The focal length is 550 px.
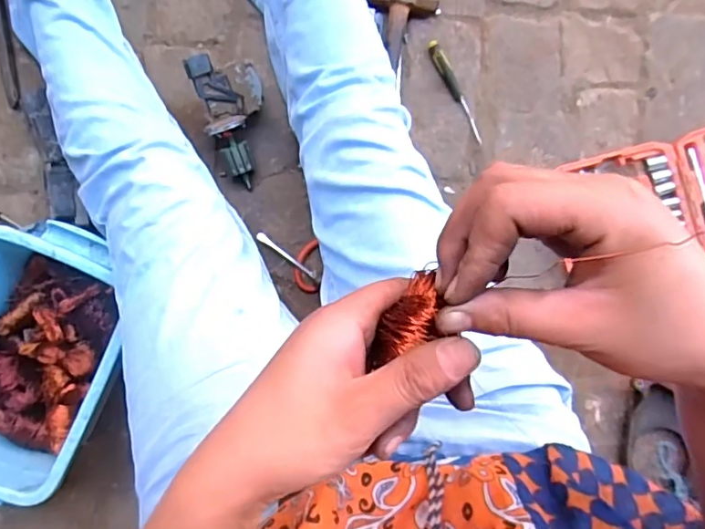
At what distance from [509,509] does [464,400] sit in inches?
3.43

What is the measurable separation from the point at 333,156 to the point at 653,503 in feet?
1.251

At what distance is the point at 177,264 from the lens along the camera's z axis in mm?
504

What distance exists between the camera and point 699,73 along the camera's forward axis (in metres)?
0.806

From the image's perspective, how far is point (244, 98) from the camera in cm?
69.6

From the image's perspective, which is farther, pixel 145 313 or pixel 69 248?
pixel 69 248

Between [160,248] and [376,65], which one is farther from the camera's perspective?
[376,65]

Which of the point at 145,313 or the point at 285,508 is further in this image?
the point at 145,313

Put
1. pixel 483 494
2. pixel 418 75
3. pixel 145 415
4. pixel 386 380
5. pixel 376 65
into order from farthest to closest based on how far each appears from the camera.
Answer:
pixel 418 75, pixel 376 65, pixel 145 415, pixel 483 494, pixel 386 380

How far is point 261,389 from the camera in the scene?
0.785 feet

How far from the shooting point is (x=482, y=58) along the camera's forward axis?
30.63 inches

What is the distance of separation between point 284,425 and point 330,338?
0.136ft

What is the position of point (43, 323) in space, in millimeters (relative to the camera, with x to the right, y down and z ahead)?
(-371, 71, 637)

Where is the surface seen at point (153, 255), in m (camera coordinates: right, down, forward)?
(-0.188, -0.008, 0.508)

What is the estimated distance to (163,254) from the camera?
0.507m

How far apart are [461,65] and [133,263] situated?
1.714ft

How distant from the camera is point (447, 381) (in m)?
0.224

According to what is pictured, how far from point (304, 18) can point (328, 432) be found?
0.531m

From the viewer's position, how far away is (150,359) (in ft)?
1.573

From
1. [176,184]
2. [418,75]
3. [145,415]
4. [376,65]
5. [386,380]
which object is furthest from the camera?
[418,75]

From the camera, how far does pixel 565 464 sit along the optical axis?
1.168 feet

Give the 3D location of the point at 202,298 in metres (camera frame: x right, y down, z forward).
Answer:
(-0.137, 0.031, 0.490)

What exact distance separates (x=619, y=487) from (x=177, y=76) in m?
0.674
